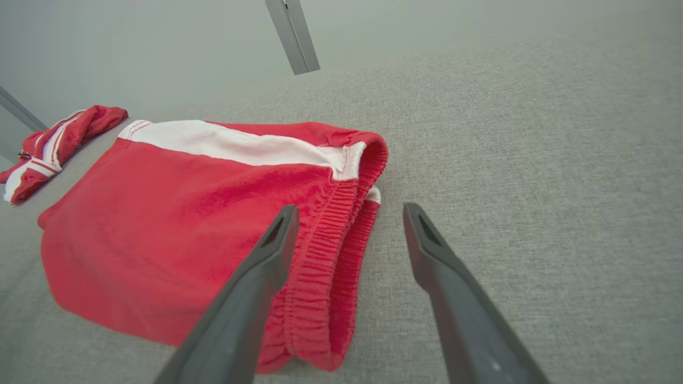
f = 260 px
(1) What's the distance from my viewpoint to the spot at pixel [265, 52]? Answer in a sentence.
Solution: In camera coordinates, the spot at pixel [265, 52] has a depth of 64.3 cm.
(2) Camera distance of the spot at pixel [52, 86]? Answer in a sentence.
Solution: The distance from the camera to the spot at pixel [52, 86] is 77.1 cm.
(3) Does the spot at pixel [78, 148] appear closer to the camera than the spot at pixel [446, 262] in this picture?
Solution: no
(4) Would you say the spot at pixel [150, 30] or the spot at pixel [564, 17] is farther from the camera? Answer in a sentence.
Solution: Between the spot at pixel [150, 30] and the spot at pixel [564, 17], the more distant from the lens is the spot at pixel [150, 30].
